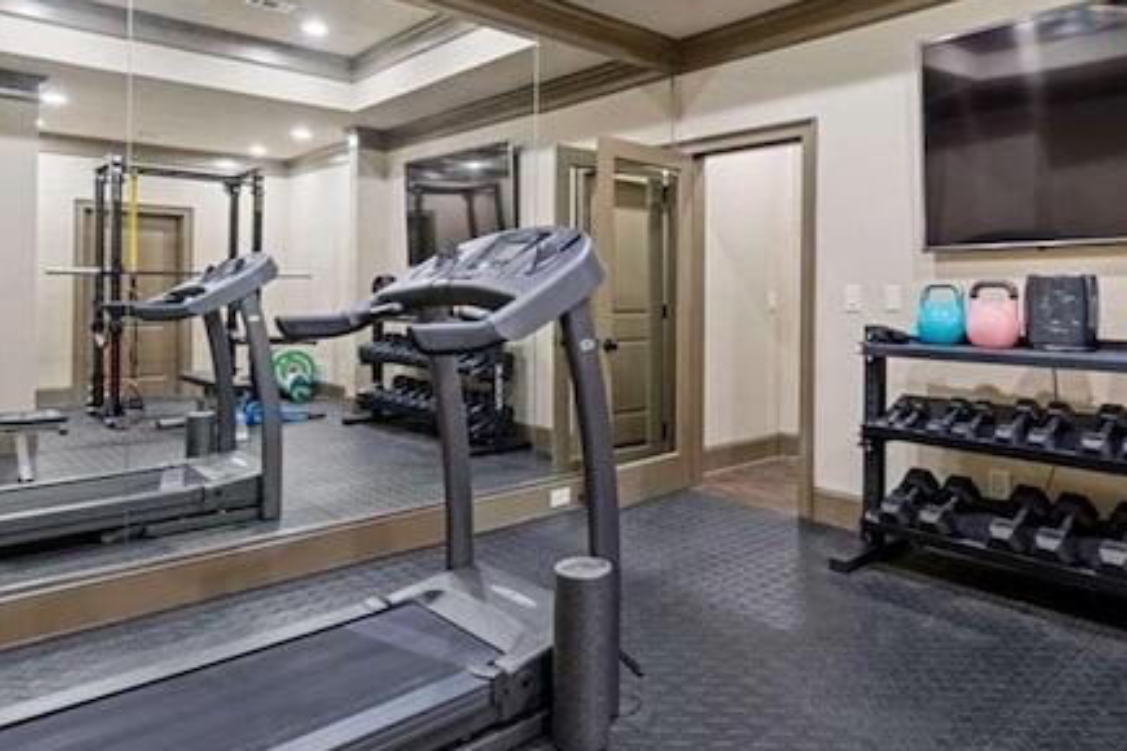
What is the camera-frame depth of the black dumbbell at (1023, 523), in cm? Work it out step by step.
Opposite edges: (1034, 486), (1001, 551)
Physical size parallel to the image plane: about 30.1 cm
Size in pixels = sqrt((1034 - 1001)^2 + (551 - 486)^2) = 73 px
Focal length: about 780 px
Distance from the camera = focal length * physical size / size in pixels = 780 * 30.1 / 73 = 321.6 cm
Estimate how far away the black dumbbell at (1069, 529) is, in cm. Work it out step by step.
Opposite edges: (1084, 496), (1048, 560)
Physical size parallel to the image plane: about 29.1 cm
Size in pixels = sqrt((1084 - 1048)^2 + (560 - 496)^2) = 73 px
Distance from the camera = focal length * physical size / size in pixels = 780 * 29.1 / 73 = 310.9 cm
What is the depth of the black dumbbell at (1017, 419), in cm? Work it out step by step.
Opposite edges: (996, 421), (1040, 421)
Physical size parallel to the image plane: about 18.4 cm
Size in pixels = 1040 - 996 = 44 px
Distance from the camera = focal length * physical size / size in pixels = 780 * 18.4 / 44 = 326.2 cm
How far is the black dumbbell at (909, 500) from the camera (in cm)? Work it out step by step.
Opposite edges: (928, 470), (892, 523)
Physical size parallel to the image plane: about 29.1 cm
Size in pixels = sqrt((928 - 892)^2 + (523 - 470)^2) = 64 px
Distance from the camera = focal length * physical size / size in pixels = 780 * 29.1 / 64 = 354.7 cm
